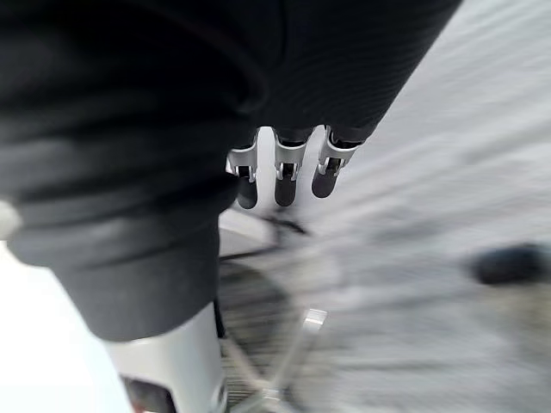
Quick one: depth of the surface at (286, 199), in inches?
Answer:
approx. 7.5 in
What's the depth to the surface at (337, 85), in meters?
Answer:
approx. 0.062 m
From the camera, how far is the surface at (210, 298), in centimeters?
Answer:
approx. 6.8 cm
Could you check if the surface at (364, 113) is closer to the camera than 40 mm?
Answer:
no
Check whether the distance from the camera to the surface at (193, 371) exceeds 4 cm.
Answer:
yes
